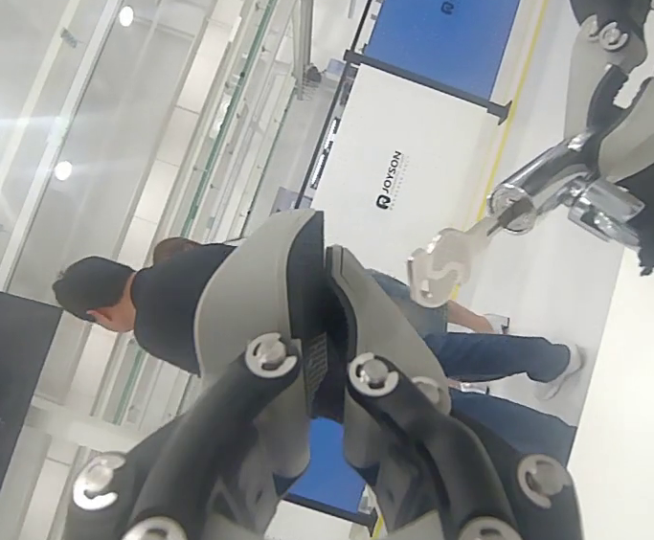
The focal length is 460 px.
Prompt: how much deeper in the frame is the spot at pixel <52, 449> than the spot at pixel <516, 9>
[metres] Roughly is fine.
Response: approx. 1.3 metres

Prompt: What's the range from the camera to the spot at pixel <640, 444> in metres? Roughly is fine.
Response: approx. 0.4 metres

Prompt: depth of the spot at pixel <23, 169>
[metres] Roughly is fine.
Response: approx. 4.3 metres

Prompt: I need to know which is nearer the camera, the spot at pixel <271, 110> or the spot at pixel <594, 498>.
Response: the spot at pixel <594, 498>

Prompt: Find the depth of the spot at pixel <27, 160>. [metres] Roughly is fine.
Response: approx. 4.3 metres

Prompt: how far apart the spot at pixel <52, 449> and the spot at pixel <27, 160>
[metres] Roughly is fine.
Response: approx. 2.8 metres

Prompt: How far is the spot at pixel <271, 110> away from the spot at pixel <640, 444> in metres? Roughly is fine.
Response: approx. 6.5 metres

